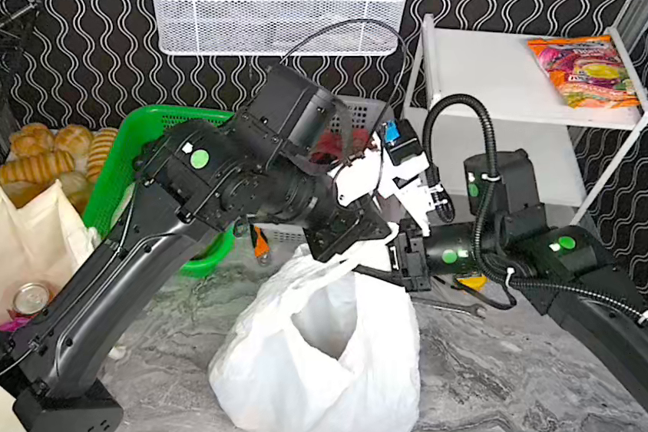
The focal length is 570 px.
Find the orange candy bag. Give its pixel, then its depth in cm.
(589, 72), 81.2 cm
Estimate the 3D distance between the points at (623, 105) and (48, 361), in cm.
80.3
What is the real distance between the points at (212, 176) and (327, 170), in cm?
18.7
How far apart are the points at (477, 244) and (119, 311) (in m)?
0.370
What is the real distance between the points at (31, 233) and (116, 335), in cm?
38.7
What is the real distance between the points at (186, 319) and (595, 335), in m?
0.631
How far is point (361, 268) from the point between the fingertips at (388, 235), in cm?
7.1
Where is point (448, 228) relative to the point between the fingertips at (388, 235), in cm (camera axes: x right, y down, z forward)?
7.1, -0.8, 1.6
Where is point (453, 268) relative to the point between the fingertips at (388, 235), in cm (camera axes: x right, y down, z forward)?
7.4, 3.7, 1.0
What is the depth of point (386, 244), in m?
0.640
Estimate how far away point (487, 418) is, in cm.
87.2
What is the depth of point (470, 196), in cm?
61.1
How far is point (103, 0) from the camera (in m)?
1.012
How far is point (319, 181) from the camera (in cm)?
53.8
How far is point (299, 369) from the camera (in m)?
0.684
